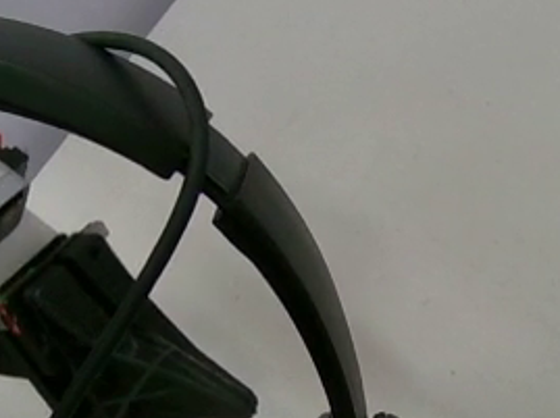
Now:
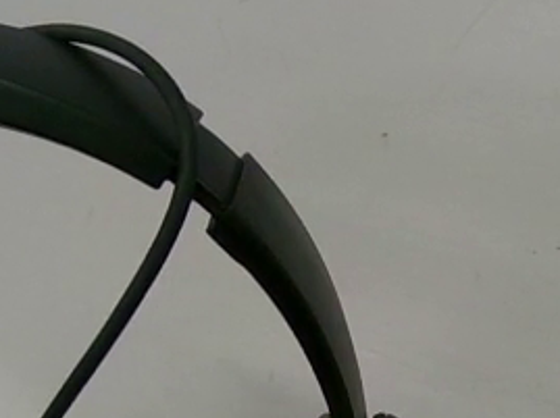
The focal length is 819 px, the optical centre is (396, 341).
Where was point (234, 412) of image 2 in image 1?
[380, 327]
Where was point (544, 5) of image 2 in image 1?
out of view
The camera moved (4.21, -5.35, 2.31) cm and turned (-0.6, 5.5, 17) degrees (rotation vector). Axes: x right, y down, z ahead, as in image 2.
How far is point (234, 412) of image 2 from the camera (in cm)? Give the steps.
Match in image 1: (380, 327)
Lens distortion: small
Without the rotation = (380, 327) rotated by (0.6, -5.5, -17) degrees = (297, 335)
Shift in y = 335 - 412 = -77 px
Pixels from centre = 335 - 341 = -6 px
Depth = (focal length · move down - pixels from centre · move ahead) / shift = (819 · (-5.35) - (-6) · 2.31) / (-77) = (-4381.65 - (-13.86)) / (-77) = -4367.79 / (-77) = 56.7 cm
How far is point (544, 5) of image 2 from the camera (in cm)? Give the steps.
Match in image 1: out of view, so can't triangulate
Estimated depth ≈ 52.8 cm
